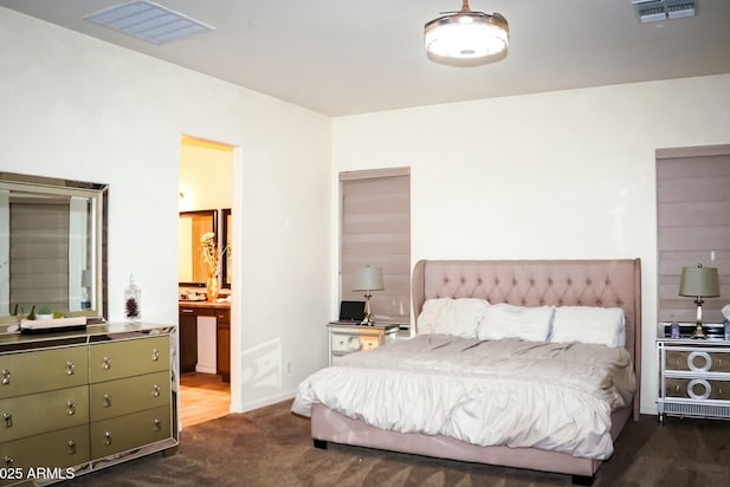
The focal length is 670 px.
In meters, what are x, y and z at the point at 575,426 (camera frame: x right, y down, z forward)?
(1.15, 1.00, 3.66)

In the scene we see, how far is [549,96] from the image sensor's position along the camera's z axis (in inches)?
234

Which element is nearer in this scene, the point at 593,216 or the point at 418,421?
the point at 418,421

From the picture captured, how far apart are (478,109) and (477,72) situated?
946 mm

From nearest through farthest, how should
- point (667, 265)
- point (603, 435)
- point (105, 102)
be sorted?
point (603, 435)
point (105, 102)
point (667, 265)

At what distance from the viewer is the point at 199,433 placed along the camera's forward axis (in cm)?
495

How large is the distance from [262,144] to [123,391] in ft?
8.63

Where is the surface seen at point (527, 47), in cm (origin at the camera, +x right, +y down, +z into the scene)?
(113, -137, 469)

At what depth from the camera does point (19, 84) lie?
161 inches

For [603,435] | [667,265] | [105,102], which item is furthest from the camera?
[667,265]

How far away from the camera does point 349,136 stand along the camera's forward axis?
22.7 ft

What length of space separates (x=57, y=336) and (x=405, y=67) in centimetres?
311

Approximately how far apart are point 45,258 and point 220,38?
6.01 ft

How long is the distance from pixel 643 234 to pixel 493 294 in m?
1.34

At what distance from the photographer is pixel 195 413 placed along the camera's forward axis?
18.4 ft

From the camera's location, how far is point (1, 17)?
400cm

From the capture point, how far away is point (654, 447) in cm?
451

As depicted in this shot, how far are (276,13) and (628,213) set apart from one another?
11.1ft

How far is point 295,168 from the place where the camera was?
252 inches

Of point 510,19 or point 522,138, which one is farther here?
point 522,138

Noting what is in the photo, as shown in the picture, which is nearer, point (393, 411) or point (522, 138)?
point (393, 411)

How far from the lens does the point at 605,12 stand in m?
4.02

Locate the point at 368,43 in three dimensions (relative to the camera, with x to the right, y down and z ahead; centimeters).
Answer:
(2, -137, 460)
